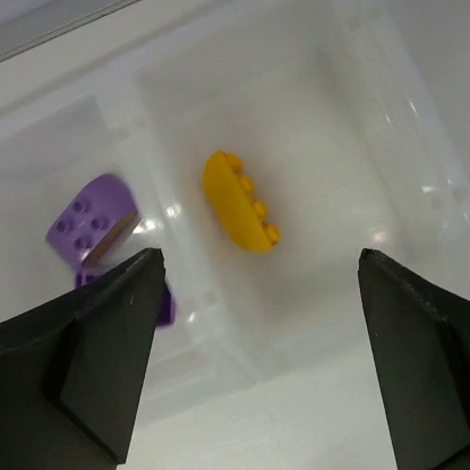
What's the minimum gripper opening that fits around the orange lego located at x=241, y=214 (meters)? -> 0.024 m.
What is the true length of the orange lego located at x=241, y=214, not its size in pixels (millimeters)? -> 60 mm.
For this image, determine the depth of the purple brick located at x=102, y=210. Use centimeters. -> 27.2 cm.
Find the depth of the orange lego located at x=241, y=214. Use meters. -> 0.248 m.
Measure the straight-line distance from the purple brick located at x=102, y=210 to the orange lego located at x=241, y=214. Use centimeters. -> 9.0 cm.
